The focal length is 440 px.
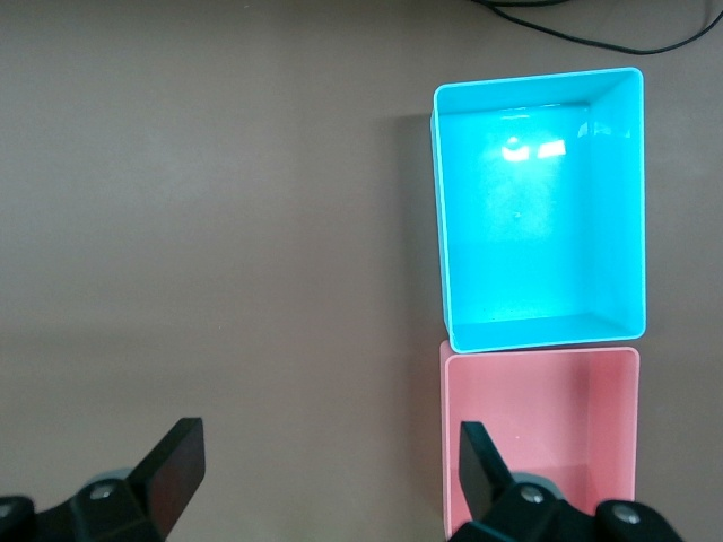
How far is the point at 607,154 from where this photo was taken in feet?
1.860

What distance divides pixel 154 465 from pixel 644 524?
12.0 centimetres

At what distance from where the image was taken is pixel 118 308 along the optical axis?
25.08 inches

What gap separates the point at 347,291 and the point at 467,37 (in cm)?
38.5

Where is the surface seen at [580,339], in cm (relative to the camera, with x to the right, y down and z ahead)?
(26.4, 8.1, 53.2)

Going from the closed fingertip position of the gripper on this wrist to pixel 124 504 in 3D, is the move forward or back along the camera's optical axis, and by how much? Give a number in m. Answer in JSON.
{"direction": "back", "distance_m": 0.061}

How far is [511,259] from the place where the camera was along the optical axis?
24.40 inches

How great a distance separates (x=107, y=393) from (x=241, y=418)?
204mm

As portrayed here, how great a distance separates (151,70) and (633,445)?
2.675 ft

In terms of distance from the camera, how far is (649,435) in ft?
2.113

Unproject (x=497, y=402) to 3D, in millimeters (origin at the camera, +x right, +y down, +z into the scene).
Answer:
(196, 191, 640)

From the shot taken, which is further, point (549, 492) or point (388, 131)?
point (388, 131)

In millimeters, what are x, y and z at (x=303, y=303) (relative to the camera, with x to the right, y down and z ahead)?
(-88, 44, 632)

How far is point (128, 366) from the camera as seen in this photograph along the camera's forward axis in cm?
64.6

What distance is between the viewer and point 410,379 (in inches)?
25.27

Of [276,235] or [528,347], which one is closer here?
[528,347]

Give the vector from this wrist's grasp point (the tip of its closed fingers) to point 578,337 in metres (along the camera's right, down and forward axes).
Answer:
(0.278, 0.020, 0.377)

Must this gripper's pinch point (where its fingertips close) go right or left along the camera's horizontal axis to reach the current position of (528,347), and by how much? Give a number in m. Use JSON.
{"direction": "right", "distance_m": 0.211}

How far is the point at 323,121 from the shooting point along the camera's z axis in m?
0.603

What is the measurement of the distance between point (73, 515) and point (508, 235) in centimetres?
59.3

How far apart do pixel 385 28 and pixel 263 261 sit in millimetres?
361

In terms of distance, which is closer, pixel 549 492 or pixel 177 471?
pixel 549 492

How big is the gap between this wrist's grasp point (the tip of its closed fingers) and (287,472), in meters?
0.564

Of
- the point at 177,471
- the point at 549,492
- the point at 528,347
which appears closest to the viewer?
the point at 549,492

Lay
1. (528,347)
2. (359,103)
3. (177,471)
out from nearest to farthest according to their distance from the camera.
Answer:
(177,471) < (528,347) < (359,103)

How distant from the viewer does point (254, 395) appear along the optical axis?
0.648 metres

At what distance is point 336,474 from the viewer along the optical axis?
0.660 m
